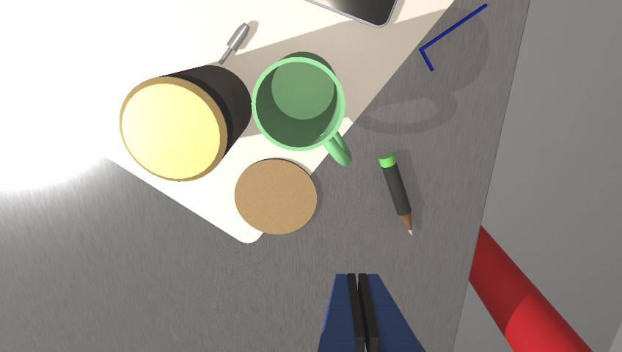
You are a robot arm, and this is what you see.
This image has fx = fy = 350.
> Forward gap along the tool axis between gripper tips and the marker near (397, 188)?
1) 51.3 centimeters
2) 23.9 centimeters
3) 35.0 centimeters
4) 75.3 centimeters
2
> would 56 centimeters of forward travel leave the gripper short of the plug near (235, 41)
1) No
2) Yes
1
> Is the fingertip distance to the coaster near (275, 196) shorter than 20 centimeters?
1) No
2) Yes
1
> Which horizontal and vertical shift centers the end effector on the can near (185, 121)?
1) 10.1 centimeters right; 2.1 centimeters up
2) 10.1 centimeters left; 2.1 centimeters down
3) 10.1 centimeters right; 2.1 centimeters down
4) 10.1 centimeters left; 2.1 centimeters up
4
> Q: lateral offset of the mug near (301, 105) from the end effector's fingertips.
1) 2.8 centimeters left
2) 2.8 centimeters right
1
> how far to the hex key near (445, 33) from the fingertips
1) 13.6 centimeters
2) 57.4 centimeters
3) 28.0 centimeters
3
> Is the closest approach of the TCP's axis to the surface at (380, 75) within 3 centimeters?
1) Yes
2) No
2
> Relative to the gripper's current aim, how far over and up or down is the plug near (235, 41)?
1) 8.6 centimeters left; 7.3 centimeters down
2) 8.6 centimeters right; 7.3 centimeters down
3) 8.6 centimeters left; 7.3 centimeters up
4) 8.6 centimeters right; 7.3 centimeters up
3
